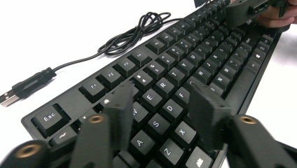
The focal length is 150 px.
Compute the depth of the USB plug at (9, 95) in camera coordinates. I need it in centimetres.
12.5 cm

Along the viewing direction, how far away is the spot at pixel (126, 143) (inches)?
3.1 in

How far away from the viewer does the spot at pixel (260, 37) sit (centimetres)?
22.7 cm

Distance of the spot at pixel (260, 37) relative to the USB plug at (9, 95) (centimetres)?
31.3 cm

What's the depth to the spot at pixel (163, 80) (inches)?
5.6 in

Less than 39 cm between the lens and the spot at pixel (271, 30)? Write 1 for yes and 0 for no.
1

